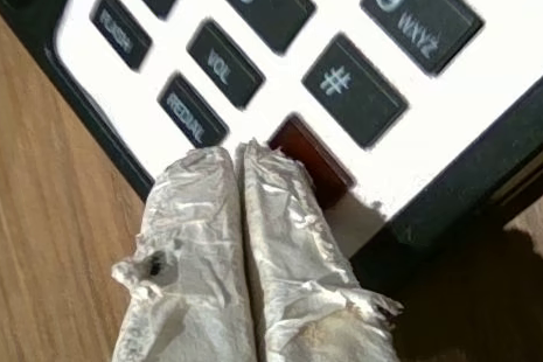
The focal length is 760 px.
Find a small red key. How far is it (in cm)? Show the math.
Position in the image: (314, 158)
Edges: (280, 127), (341, 198)
Size in the image = √((341 - 280)² + (198 - 127)²) = 94 px
Physical size ≈ 1.5 cm
Distance = focal length · physical size / size in the image = 760 · 1.5 / 94 = 12.1 cm
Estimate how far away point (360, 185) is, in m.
0.115
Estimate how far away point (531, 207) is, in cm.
13.4
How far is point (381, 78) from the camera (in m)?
0.106
